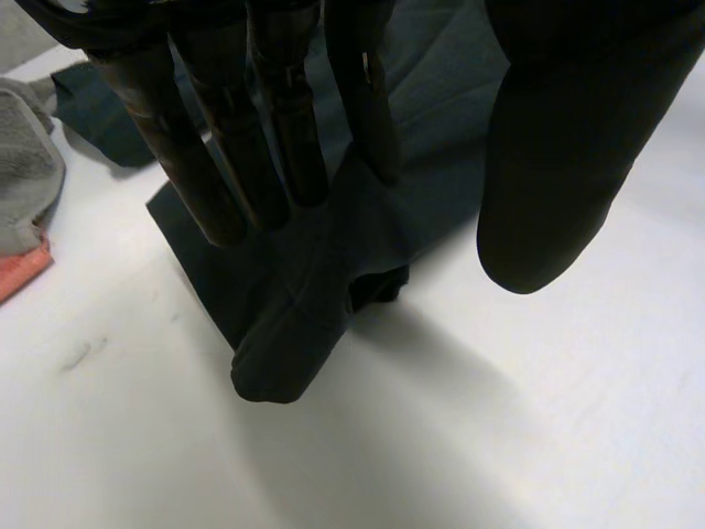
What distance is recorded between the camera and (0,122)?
0.35m

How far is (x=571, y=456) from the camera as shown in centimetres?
14.6

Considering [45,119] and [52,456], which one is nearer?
[52,456]

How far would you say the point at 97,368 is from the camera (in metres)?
0.21

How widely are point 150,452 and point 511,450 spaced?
0.14 m

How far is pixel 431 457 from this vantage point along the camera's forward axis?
154 mm

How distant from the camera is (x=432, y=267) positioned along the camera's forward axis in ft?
0.64

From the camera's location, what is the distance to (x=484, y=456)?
0.15 m

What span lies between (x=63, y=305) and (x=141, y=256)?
0.164ft

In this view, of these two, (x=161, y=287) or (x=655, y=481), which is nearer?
(x=655, y=481)

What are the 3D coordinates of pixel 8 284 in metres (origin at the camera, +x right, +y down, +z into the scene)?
(-0.209, 0.010, 0.259)

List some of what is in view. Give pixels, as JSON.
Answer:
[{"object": "shorts", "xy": [288, 321]}]

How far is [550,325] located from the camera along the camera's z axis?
0.565 ft

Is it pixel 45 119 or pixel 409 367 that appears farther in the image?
pixel 45 119

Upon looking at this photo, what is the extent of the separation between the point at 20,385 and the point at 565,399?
0.814ft

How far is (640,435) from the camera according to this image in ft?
0.48

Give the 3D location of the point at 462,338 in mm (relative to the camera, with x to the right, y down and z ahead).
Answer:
(44, 29, 177)

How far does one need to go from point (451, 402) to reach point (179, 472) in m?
0.11
